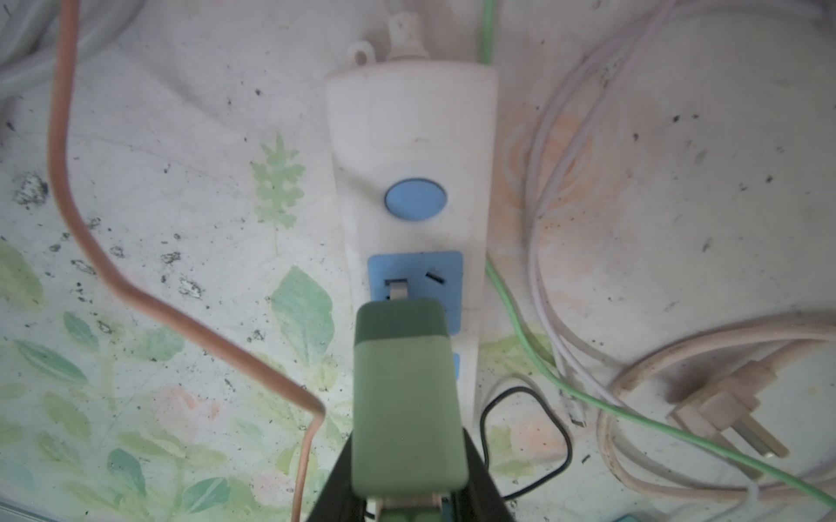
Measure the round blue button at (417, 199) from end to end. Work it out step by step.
Real size ≈ 2.0 cm
Endpoints: (385, 199), (446, 199)
Size in the image = 446 - 385 = 61 px
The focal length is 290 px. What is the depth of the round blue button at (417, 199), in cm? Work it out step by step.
Distance from the camera = focal length · real size / size in the image = 290 · 2.0 / 61 = 9.5 cm
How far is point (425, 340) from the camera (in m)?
0.077
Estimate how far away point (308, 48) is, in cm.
10.5
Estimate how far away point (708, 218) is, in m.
0.128
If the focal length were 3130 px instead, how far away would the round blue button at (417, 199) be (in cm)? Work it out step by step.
Distance from the camera = focal length · real size / size in the image = 3130 · 2.0 / 61 = 102.6 cm
